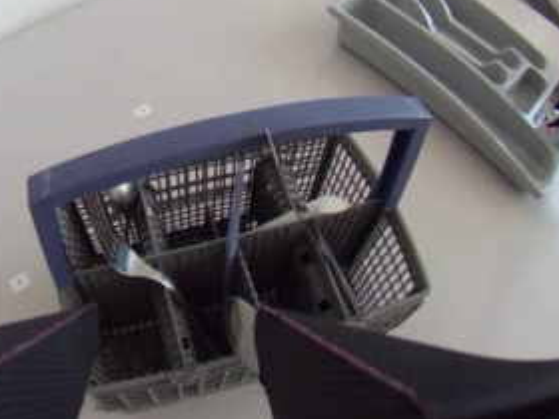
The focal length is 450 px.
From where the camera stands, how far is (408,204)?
0.463m

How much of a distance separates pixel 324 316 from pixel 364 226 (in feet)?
0.252

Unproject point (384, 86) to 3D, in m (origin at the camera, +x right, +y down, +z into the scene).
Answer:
(0.140, -0.154, 0.561)

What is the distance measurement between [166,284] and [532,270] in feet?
1.294

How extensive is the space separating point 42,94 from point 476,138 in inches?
20.75

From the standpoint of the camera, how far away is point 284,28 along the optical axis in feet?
1.983

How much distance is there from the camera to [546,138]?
21.96 inches

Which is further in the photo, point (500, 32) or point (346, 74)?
point (500, 32)

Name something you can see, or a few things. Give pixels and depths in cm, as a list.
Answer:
- basket [234, 242]: 27.3 cm

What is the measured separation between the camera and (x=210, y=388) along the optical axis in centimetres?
30.8

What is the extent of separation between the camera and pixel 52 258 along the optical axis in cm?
21.0

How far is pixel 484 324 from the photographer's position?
0.401 m

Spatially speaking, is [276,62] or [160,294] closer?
[160,294]

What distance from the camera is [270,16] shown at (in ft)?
2.028

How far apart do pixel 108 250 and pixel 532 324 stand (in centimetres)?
41.1

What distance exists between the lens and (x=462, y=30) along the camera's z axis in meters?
0.637

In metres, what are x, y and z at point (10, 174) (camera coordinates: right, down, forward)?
(-0.278, -0.036, 0.412)

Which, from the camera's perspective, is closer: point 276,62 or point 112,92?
point 112,92
